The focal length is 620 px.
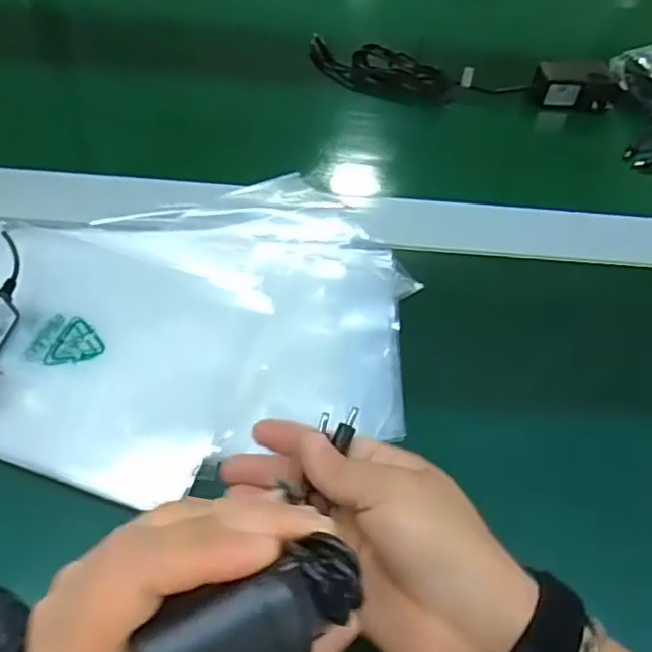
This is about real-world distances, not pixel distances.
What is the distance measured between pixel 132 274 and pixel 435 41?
112.6cm

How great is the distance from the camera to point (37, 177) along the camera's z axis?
0.482m

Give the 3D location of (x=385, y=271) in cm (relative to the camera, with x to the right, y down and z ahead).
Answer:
(4.0, -3.7, 42.3)

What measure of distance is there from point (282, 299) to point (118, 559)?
24.9cm

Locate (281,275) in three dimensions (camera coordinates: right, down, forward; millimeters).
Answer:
(-28, -32, 400)

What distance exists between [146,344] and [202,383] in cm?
4.2

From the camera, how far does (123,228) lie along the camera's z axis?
0.422m

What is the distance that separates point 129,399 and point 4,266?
11.9cm

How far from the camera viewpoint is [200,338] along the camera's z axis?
377 mm

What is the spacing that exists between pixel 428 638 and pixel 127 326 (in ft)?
0.793

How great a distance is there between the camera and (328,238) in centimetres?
44.6

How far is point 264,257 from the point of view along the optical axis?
40.6 cm

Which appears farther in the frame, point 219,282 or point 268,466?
point 219,282

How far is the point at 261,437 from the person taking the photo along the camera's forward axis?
0.951 feet

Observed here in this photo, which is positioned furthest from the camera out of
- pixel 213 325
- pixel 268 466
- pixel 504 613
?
pixel 213 325

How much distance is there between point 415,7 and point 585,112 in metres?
0.825

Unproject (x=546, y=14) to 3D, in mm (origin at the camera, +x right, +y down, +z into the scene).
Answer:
(452, -639, 1278)

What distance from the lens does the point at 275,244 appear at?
0.413m

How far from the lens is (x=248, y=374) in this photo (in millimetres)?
369

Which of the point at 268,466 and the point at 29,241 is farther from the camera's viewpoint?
the point at 29,241

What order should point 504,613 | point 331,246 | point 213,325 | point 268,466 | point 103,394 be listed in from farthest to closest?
point 331,246 → point 213,325 → point 103,394 → point 268,466 → point 504,613

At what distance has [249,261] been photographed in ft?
1.323

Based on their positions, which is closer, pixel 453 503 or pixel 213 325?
pixel 453 503
